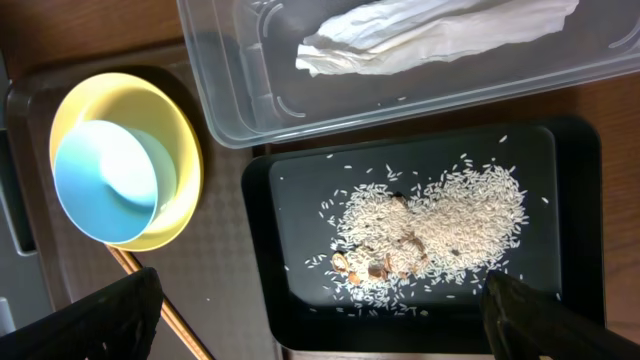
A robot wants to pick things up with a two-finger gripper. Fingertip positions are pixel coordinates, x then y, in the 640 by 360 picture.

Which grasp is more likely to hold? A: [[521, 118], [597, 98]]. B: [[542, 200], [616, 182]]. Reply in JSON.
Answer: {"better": "B", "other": "off_balance"}

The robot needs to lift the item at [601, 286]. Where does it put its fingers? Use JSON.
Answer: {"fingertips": [[553, 212], [607, 203]]}

